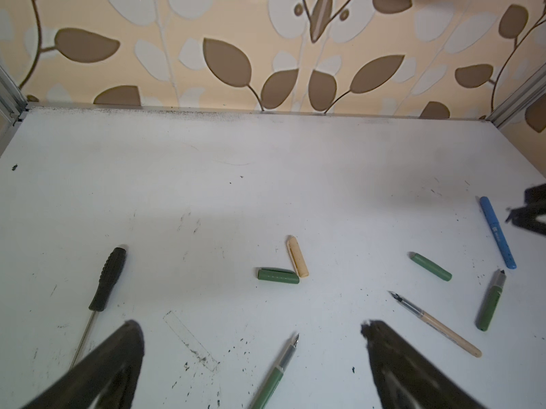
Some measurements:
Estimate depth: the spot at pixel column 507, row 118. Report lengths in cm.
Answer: 68.4 centimetres
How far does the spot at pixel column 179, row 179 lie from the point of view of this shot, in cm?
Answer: 38.5 centimetres
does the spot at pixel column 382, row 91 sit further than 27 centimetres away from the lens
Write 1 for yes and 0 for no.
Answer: 1
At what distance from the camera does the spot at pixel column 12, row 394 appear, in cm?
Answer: 21.1 centimetres
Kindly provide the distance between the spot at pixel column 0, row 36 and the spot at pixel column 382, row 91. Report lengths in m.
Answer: 0.759 metres
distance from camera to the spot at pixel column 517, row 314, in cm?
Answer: 37.3 centimetres
